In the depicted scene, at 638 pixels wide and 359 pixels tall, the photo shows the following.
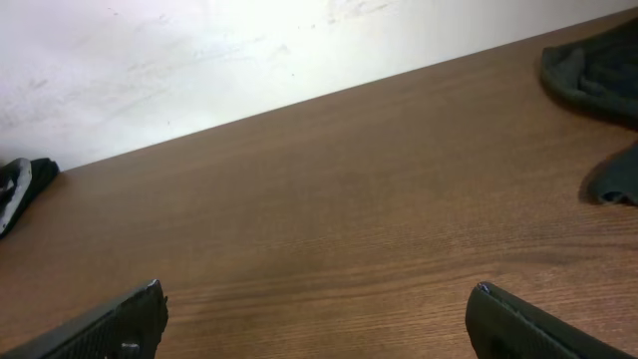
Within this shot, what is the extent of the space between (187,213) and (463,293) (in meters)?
0.330

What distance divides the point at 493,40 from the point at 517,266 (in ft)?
1.443

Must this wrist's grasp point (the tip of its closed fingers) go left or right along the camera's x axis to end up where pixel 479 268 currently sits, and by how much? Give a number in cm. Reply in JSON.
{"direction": "right", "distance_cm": 12.2}

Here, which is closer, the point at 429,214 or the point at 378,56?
the point at 429,214

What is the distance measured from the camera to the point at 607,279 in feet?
0.679

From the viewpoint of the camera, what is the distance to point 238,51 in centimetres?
54.3

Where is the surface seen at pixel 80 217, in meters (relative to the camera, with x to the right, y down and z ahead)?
(-0.366, 0.061, 0.497)

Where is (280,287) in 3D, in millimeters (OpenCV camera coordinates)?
(-31, 95, 280)

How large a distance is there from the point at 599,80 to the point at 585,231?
221mm

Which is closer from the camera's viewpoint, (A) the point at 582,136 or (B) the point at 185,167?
(A) the point at 582,136

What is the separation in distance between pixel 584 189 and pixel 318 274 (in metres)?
0.232

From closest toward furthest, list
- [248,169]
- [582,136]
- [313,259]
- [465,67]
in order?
1. [313,259]
2. [582,136]
3. [248,169]
4. [465,67]

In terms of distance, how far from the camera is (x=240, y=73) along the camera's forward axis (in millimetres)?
566

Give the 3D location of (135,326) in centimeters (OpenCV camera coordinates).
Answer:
(-4.5, 3.7, 7.9)

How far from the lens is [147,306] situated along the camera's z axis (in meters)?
0.085

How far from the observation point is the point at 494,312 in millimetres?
81

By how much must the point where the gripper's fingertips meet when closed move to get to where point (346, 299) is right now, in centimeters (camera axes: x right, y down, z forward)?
(2.4, 6.0, 15.7)

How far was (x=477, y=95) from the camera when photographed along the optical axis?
0.432 m

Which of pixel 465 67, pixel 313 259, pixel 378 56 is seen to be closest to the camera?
pixel 313 259

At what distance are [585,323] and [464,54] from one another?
0.466 m

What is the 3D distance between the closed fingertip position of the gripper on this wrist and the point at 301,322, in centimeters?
17.1

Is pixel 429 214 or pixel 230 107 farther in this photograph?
pixel 230 107

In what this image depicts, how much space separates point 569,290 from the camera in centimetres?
20.8

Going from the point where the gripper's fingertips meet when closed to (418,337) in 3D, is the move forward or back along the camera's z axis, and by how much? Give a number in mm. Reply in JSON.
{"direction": "forward", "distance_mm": 119}

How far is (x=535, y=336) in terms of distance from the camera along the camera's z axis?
0.220ft

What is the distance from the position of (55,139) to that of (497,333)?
0.818 metres

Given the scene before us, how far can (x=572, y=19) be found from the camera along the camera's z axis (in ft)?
1.666
